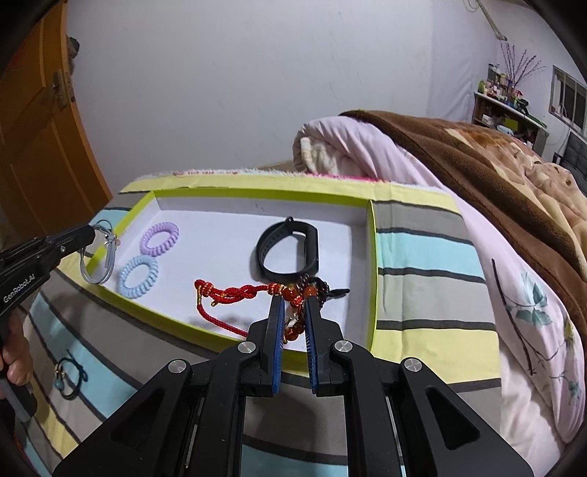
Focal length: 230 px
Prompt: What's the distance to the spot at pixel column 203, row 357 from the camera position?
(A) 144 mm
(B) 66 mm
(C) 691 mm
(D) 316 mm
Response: A

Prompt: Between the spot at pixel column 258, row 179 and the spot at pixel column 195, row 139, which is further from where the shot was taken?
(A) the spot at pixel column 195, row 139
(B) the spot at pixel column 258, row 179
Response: A

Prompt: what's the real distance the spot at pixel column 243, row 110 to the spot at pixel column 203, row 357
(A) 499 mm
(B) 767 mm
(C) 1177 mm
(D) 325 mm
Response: C

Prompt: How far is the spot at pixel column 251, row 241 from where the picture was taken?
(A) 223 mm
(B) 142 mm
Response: A

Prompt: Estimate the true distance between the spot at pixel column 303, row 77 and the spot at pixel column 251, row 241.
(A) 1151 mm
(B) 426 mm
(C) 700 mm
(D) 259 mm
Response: A

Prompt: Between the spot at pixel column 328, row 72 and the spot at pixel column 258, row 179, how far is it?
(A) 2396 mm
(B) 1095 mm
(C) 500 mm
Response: B

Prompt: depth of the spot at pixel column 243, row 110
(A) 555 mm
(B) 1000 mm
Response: B

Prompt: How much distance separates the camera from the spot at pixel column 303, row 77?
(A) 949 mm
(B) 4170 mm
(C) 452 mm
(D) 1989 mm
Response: A

